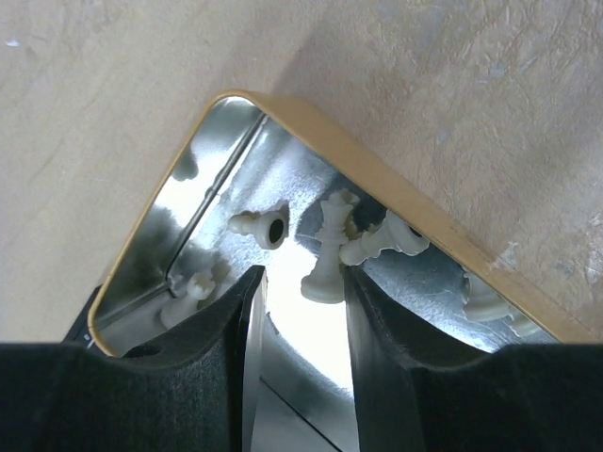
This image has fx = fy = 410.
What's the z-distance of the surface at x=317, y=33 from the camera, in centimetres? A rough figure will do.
15
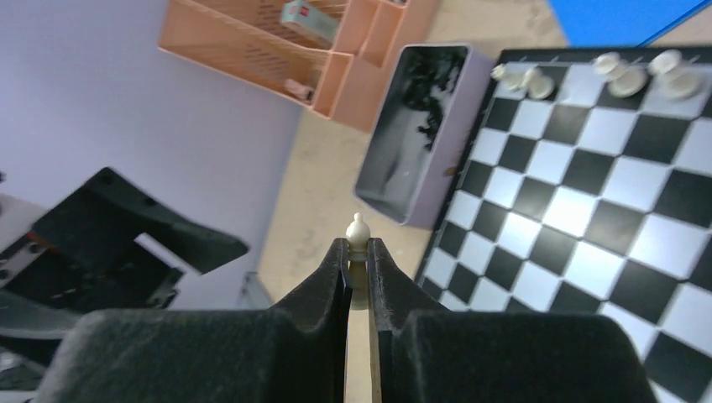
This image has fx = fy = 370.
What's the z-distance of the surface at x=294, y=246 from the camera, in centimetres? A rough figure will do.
68
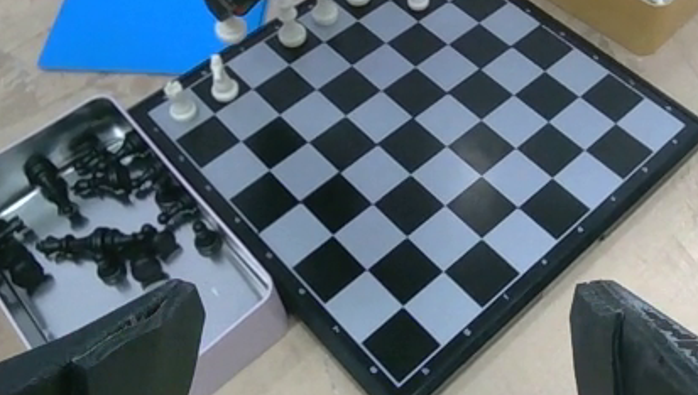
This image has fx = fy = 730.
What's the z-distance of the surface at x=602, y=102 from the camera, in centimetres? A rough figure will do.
47
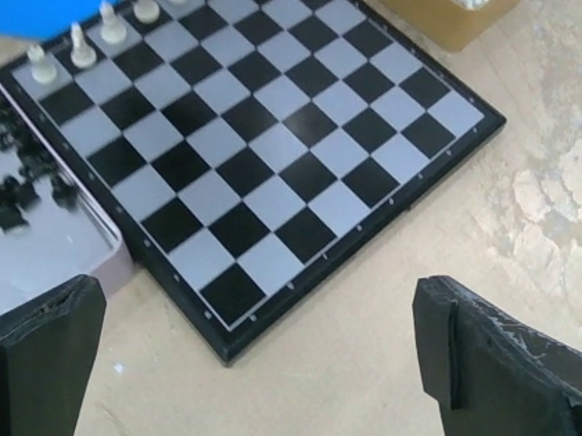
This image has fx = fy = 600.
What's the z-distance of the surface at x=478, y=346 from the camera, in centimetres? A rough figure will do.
11
